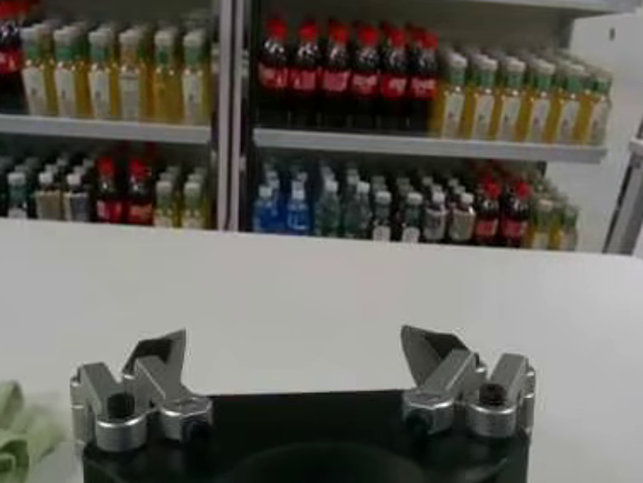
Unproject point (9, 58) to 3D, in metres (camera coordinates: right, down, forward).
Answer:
(-0.706, -0.412, 1.267)

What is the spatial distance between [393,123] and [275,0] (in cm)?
47.0

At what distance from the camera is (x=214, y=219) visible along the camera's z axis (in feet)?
4.652

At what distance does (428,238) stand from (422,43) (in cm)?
47.2

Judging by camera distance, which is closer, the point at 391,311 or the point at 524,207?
the point at 391,311

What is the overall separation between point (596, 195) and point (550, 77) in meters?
0.435

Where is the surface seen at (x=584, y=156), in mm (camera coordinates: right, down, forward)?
(650, -210, 1416)

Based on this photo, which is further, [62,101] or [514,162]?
[514,162]

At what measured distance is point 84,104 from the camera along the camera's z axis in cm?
131.7

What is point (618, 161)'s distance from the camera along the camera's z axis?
1.485m

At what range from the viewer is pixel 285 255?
0.543m

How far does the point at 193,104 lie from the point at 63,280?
0.934 m

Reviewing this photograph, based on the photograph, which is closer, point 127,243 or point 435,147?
point 127,243

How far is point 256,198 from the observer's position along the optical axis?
55.80 inches

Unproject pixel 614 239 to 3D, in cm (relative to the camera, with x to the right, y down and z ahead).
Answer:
(68.5, -0.3, 133.3)

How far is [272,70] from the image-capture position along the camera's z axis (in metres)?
1.312

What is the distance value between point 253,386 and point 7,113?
1207 millimetres

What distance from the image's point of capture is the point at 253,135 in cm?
131.9

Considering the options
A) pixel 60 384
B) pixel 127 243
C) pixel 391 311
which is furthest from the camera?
pixel 127 243

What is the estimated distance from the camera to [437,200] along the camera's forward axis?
1.437 metres

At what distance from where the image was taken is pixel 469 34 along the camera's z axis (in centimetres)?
163.0

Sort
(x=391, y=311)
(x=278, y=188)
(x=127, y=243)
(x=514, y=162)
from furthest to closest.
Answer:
1. (x=514, y=162)
2. (x=278, y=188)
3. (x=127, y=243)
4. (x=391, y=311)

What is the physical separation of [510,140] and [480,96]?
5.53 inches
